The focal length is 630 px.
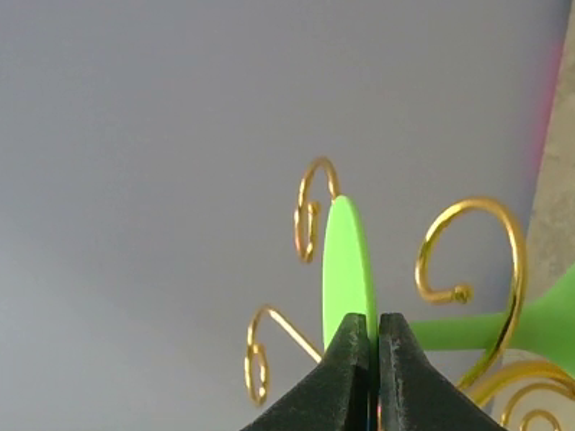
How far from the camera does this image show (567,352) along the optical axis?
0.153 meters

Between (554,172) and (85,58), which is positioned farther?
(554,172)

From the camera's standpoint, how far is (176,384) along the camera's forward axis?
0.635 m

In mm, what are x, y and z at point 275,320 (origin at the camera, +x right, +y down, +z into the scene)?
(-10, 109, 650)

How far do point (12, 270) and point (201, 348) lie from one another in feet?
0.599

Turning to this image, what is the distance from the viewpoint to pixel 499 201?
687 millimetres

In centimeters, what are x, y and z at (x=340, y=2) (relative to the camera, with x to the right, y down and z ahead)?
(5.5, -21.0, 63.4)

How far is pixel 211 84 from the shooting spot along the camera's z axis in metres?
0.615

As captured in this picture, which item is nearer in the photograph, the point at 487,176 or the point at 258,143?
the point at 258,143

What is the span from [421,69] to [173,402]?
426mm

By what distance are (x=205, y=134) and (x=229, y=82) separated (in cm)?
5.4

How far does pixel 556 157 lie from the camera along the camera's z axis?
63.7 centimetres

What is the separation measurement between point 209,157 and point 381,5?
9.13 inches

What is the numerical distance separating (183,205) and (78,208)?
9.2 cm

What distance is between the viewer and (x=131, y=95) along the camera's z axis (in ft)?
1.975

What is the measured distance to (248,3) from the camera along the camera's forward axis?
615 mm

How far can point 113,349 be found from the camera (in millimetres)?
619

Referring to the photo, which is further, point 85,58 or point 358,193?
point 358,193

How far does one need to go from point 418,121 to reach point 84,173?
332mm

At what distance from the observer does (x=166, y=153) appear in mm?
612

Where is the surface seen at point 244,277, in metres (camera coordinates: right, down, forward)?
(-0.041, 0.063, 0.639)
